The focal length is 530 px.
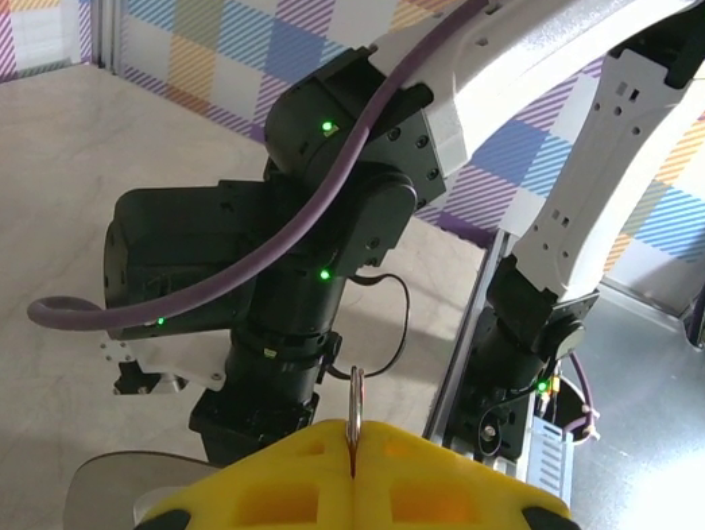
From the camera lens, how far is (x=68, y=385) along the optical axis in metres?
0.412

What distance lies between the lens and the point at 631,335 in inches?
27.55

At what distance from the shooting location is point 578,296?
1.473 feet

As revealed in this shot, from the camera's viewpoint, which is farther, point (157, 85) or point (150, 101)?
point (157, 85)

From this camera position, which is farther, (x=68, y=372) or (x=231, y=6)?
(x=231, y=6)

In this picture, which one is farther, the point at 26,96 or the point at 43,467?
the point at 26,96

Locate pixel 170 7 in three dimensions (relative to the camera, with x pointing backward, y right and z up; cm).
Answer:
(-84.2, -29.6, 41.9)

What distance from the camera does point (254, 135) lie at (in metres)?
0.904

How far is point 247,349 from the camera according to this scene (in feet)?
0.937

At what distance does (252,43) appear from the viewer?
2.703 ft

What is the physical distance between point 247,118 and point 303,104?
2.268 ft

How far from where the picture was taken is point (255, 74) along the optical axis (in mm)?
848

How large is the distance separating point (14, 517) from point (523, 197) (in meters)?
0.703

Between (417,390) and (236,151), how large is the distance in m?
0.448

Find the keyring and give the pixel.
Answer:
(356, 397)

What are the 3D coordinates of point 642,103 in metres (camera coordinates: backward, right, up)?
(-0.336, 0.186, 0.104)

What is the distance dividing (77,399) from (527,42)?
39.4 cm

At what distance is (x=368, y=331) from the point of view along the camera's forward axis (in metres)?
0.560
